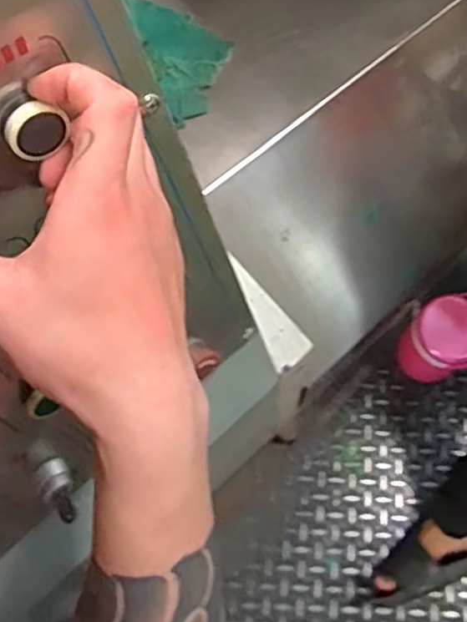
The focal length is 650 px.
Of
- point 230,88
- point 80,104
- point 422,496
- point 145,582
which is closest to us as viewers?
point 80,104

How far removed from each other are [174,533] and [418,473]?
104.3 centimetres

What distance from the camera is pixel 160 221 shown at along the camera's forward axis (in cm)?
31.0

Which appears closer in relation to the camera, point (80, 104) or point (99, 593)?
point (80, 104)

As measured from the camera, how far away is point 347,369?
136.0 cm

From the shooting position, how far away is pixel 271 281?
0.867m

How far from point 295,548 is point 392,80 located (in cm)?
83.9

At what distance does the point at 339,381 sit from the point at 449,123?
61.5cm

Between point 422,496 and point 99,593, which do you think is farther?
point 422,496

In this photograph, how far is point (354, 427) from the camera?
1.300 m

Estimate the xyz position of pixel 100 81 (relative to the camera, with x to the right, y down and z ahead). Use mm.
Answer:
(-57, -99, 270)

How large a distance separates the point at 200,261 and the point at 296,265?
39.3 cm

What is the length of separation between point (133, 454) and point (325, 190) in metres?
0.639

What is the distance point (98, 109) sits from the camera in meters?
0.270

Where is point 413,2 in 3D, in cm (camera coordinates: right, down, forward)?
(25.6, -43.9, 83.9)

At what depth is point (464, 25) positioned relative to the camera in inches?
33.86

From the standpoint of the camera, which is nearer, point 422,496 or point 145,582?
point 145,582

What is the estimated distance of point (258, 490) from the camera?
4.228 feet

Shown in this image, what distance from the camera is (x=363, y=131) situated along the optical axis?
2.779 ft

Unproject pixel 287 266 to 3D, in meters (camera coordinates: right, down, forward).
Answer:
(0.075, -0.065, 0.878)

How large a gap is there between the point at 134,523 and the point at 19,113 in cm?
18.4

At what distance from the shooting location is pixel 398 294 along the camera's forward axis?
0.977 metres

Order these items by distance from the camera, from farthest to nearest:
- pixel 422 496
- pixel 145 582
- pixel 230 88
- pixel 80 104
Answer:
1. pixel 422 496
2. pixel 230 88
3. pixel 145 582
4. pixel 80 104
